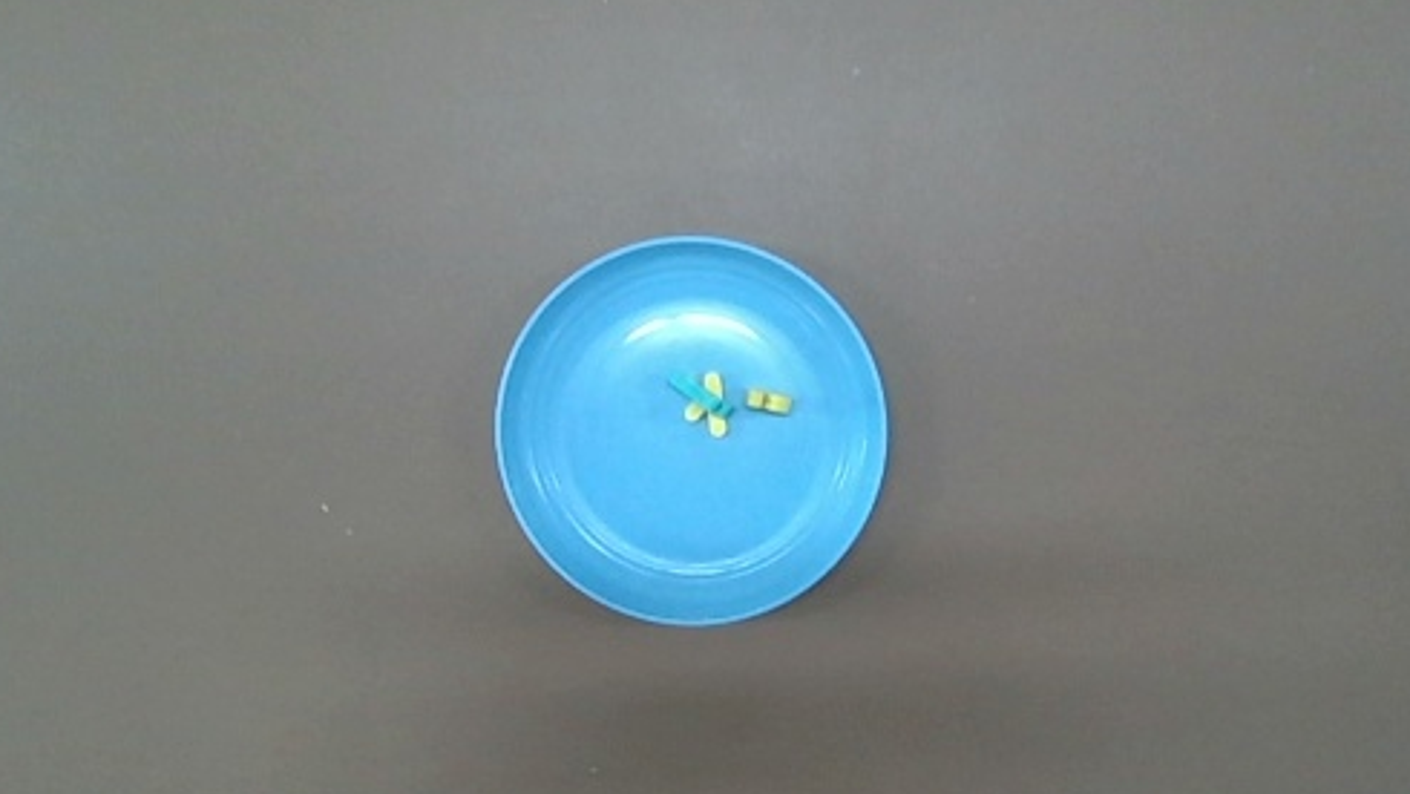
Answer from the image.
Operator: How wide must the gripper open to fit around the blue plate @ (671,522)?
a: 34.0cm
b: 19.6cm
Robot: b
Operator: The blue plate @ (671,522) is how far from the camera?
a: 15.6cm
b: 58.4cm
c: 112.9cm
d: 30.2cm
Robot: b
